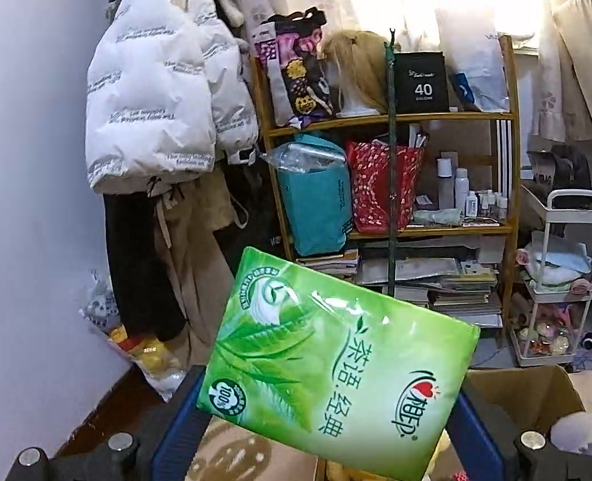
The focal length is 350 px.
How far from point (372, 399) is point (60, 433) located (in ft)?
3.906

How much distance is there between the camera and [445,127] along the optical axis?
1.042 m

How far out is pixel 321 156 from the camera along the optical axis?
88.3 centimetres

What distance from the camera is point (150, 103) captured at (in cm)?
61.5

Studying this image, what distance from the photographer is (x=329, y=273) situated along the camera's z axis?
1.004 m

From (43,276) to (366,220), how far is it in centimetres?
96.4

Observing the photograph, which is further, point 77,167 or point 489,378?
point 77,167

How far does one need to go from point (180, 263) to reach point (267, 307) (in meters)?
0.923

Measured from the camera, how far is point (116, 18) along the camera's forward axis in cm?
62.5

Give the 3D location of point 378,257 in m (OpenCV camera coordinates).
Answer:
(0.247, 0.048, 1.027)

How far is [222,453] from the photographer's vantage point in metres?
0.382

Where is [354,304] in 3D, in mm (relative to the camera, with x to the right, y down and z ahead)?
(15, 17, 90)

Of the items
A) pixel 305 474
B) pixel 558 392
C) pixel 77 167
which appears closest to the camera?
pixel 558 392

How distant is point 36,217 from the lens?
81.9cm

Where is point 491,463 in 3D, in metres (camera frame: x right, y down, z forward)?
(0.044, 0.050, 0.058)

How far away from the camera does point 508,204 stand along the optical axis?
87.1 cm

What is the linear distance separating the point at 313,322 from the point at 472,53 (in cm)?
93.6

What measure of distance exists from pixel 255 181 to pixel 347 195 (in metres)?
0.349

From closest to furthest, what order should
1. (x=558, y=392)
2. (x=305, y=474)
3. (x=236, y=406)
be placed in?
(x=236, y=406)
(x=558, y=392)
(x=305, y=474)

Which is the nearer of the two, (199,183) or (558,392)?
(558,392)

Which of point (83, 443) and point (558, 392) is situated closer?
point (558, 392)

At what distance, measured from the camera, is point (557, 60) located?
73.1cm

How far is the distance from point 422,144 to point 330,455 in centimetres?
91.9
